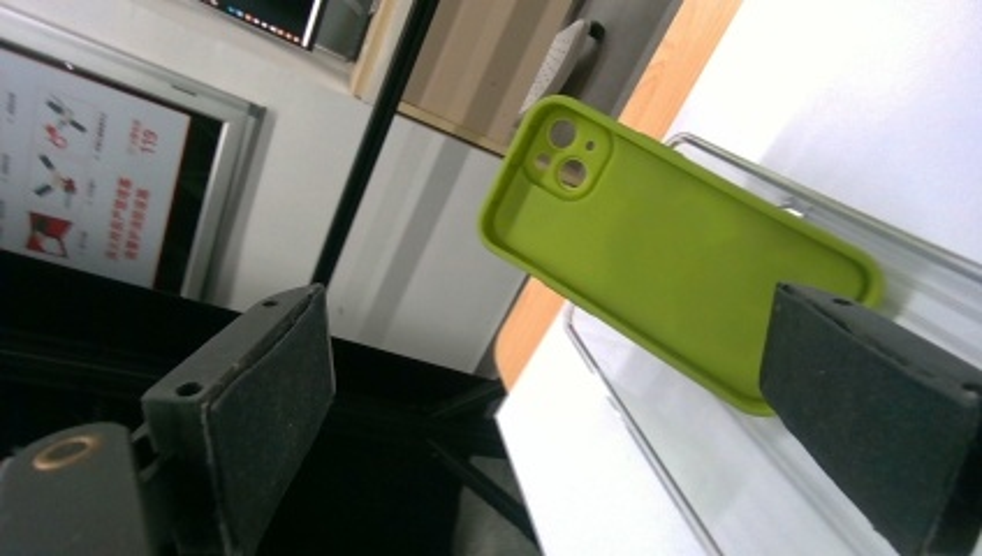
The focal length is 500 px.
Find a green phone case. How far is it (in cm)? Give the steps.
Location: (658, 246)
Opposite edges: (632, 337), (718, 176)
Apparent span = sqrt((718 - 632)^2 + (337 - 176)^2) = 183 px
Real span: about 7.5 cm
Distance from the camera = focal length * real span / apparent span = 500 * 7.5 / 183 = 20.5 cm
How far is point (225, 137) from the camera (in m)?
1.17
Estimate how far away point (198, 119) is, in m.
1.14
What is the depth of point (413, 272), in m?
1.48
